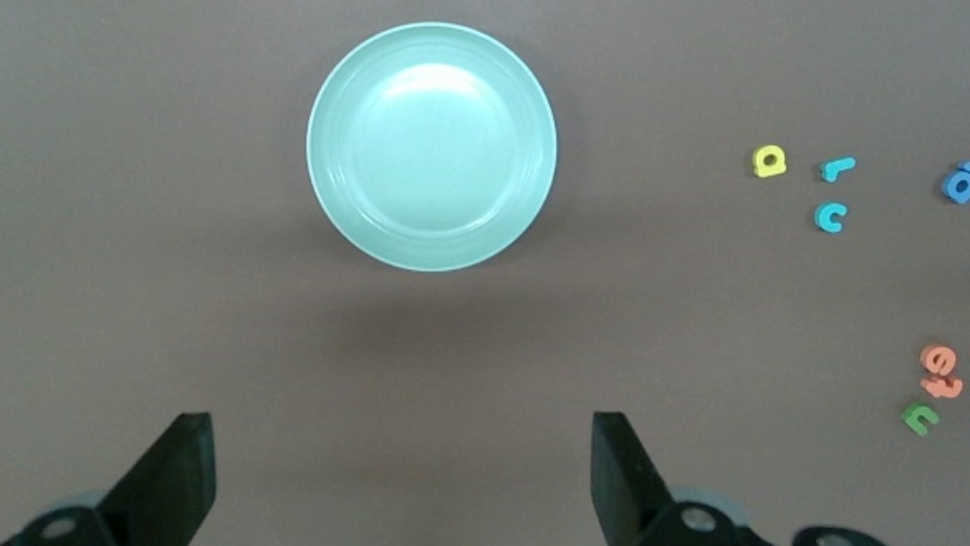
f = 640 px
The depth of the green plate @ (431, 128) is 52.5 cm.
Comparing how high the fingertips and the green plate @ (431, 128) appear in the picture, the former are lower.
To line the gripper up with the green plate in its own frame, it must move 7.6 cm up.
